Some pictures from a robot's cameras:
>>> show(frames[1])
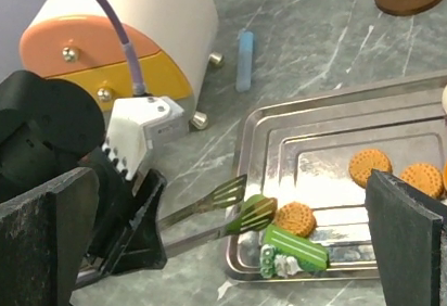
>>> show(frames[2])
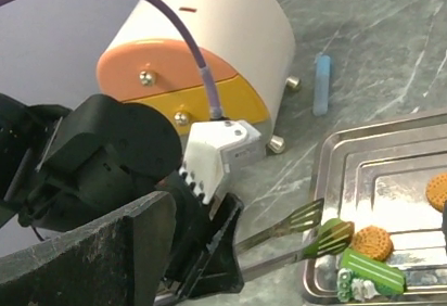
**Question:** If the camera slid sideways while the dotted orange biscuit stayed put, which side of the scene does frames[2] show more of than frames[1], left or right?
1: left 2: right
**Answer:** 1

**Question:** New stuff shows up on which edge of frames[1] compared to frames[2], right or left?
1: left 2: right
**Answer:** 2

